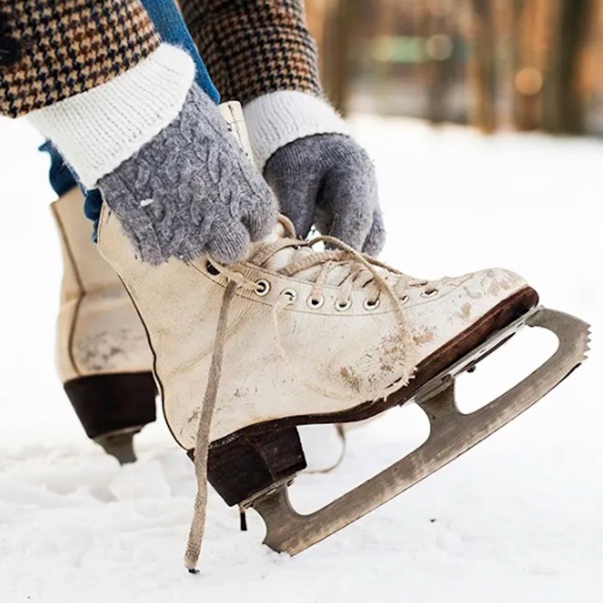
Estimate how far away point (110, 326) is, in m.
1.333
